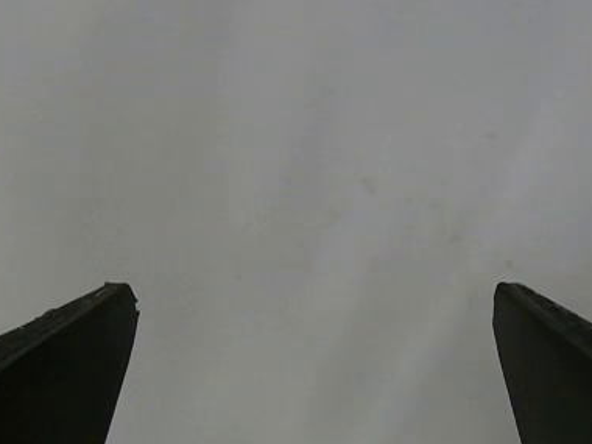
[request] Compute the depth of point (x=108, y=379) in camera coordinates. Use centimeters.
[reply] About 13.8 cm
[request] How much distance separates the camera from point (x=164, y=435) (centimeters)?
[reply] About 42.2 cm
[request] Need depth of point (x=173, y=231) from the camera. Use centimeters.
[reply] About 35.2 cm
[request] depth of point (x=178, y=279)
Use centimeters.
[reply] About 36.5 cm
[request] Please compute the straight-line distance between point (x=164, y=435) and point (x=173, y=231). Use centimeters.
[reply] About 15.9 cm
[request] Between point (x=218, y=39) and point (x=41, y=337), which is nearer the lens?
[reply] Point (x=41, y=337)
